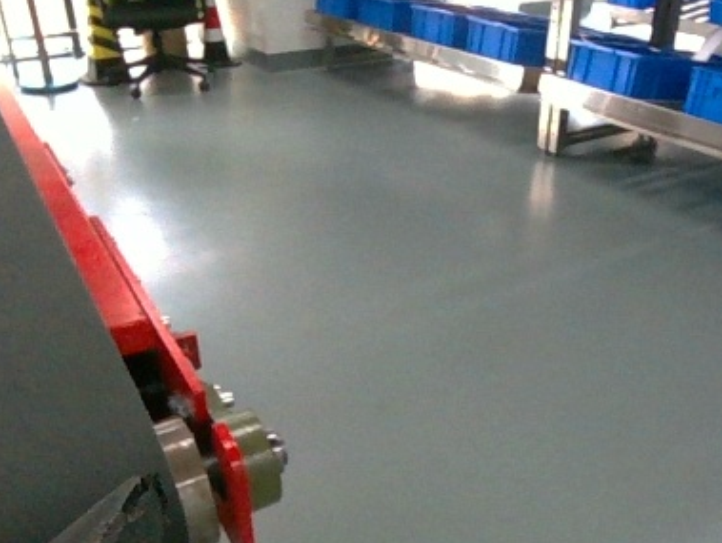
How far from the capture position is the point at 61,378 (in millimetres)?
504

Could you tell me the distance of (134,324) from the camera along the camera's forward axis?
1.849ft

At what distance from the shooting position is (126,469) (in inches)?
17.07

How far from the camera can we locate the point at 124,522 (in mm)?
86

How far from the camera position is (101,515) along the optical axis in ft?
0.34

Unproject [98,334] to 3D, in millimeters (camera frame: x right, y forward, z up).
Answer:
(-185, 550, -45)

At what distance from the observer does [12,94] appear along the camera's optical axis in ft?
3.54

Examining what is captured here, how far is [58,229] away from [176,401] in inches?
11.16

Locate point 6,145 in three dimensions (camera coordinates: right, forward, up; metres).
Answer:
(-0.422, 0.948, 0.149)

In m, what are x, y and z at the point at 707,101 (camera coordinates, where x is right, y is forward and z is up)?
(1.164, 2.556, 0.569)

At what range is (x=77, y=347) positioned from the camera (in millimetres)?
535

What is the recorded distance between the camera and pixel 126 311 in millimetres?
581

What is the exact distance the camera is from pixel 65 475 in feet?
1.40
